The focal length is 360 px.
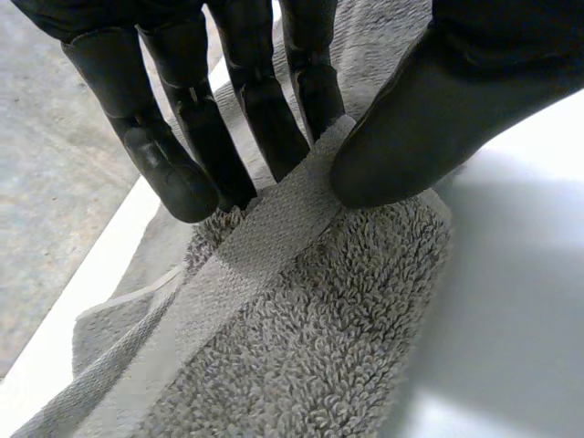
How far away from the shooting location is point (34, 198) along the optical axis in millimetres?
541

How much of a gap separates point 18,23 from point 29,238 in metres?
0.317

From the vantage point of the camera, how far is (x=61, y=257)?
1.854ft

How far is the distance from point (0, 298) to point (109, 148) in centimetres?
27.8

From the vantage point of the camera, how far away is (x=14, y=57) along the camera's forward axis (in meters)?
0.520

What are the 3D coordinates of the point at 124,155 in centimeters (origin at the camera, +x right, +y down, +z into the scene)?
(-29.1, -11.5, 61.6)

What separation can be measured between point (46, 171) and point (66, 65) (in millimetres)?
170

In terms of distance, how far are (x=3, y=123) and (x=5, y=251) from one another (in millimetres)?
186

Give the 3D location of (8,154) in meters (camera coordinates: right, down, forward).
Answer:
(-0.416, -0.099, 0.520)

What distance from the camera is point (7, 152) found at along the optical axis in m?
0.519

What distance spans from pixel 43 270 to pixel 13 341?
110 mm

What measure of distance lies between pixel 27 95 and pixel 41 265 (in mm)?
257

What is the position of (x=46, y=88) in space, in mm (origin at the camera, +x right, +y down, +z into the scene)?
(-377, -205, 545)

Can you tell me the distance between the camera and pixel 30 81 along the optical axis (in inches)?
20.94

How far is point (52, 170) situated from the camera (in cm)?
55.3

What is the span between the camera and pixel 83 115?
1.888 feet

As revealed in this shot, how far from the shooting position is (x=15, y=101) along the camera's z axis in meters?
0.522

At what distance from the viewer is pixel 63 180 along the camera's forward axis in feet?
1.846
